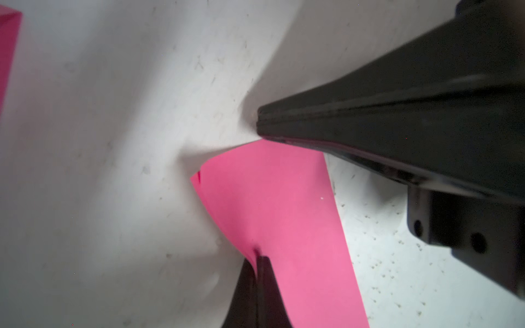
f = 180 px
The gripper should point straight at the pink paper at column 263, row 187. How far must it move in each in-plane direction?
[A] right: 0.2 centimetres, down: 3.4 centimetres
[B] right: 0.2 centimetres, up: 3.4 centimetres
[B] right: 0.2 centimetres, up: 3.4 centimetres
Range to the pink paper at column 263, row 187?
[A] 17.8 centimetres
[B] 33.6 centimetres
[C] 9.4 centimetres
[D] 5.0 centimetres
[C] 9.4 centimetres
